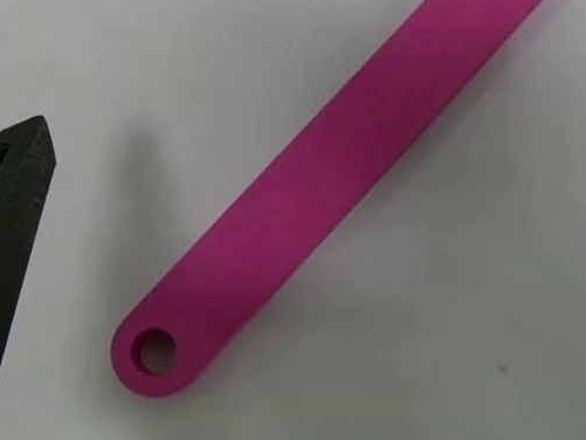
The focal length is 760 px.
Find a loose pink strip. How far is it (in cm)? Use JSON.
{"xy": [336, 158], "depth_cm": 15.1}
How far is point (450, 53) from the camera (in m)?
0.156
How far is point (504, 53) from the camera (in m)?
0.165
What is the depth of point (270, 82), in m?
0.166
